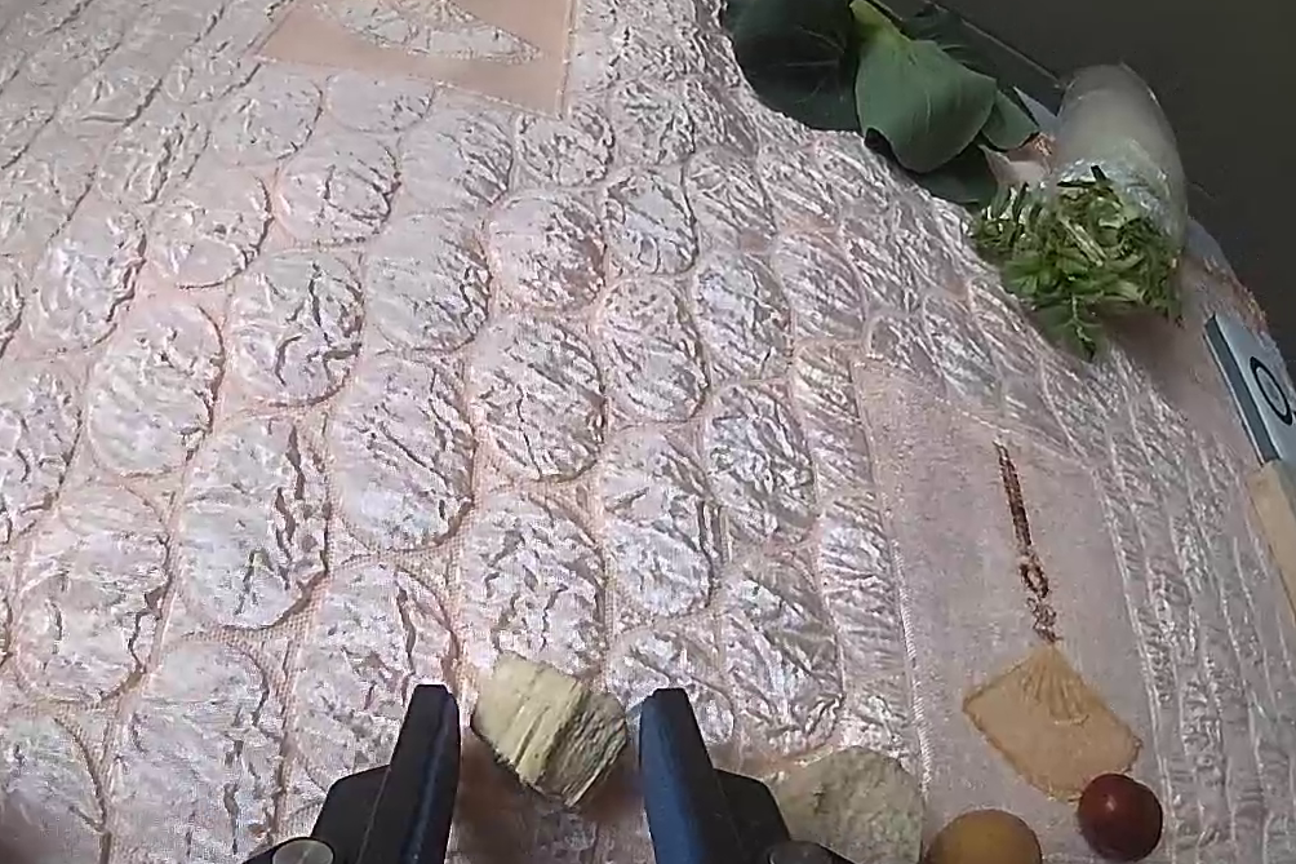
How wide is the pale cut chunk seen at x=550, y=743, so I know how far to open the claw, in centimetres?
Roughly 2.4 centimetres.
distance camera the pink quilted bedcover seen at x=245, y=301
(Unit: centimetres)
Roughly 16.1 centimetres.
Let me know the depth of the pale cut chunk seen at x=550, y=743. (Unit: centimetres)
Roughly 11.3 centimetres.
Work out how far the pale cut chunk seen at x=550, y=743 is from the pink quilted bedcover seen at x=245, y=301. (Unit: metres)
Roughly 0.114 metres.
